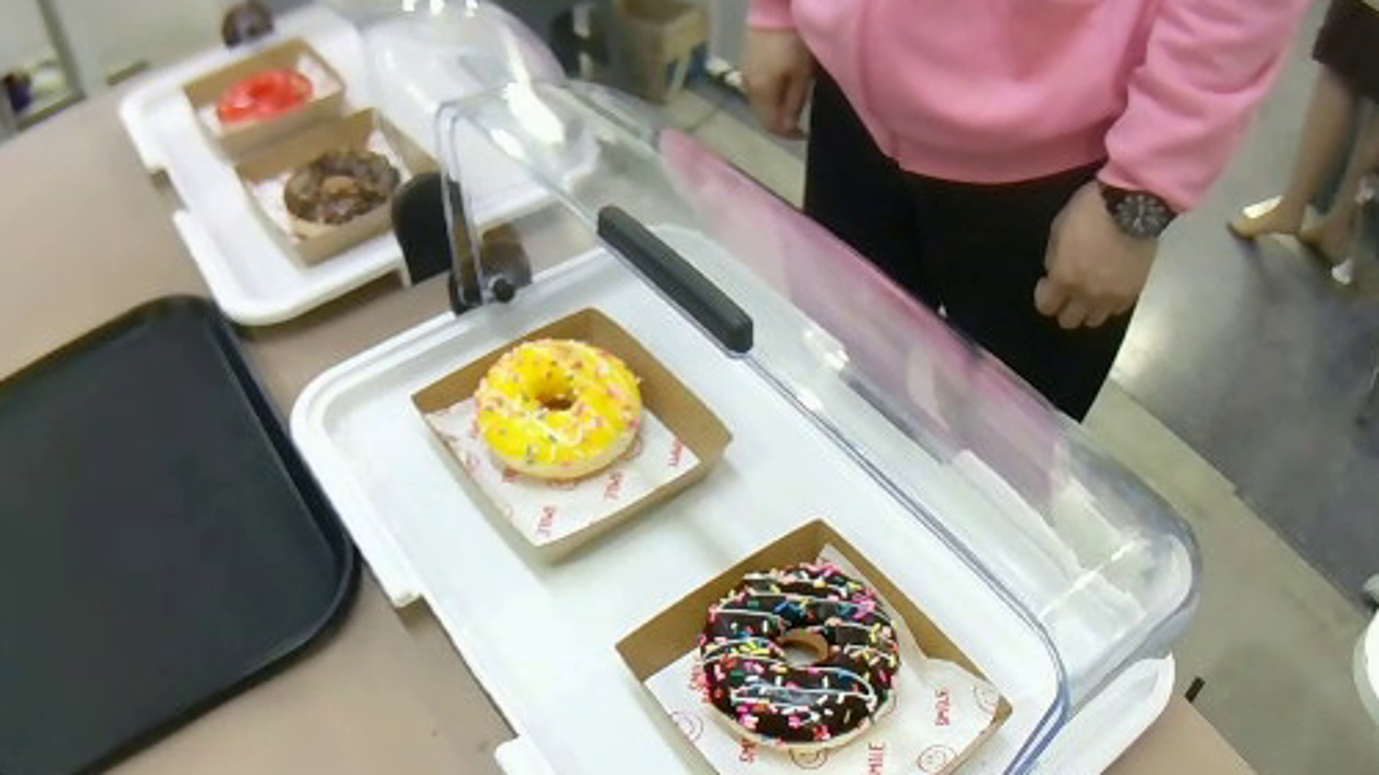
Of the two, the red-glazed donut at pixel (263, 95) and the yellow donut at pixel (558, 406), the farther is the red-glazed donut.
